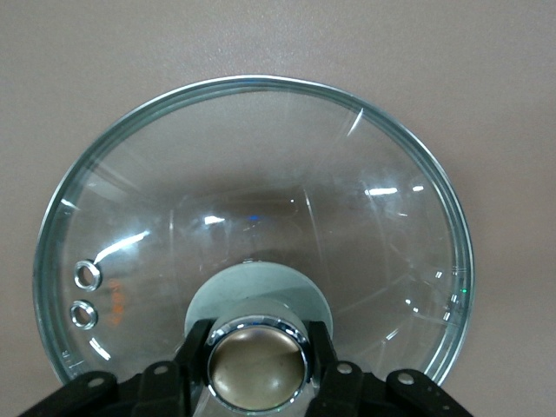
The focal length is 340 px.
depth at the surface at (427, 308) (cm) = 19.8
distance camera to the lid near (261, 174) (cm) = 17.9
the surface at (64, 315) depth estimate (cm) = 19.0
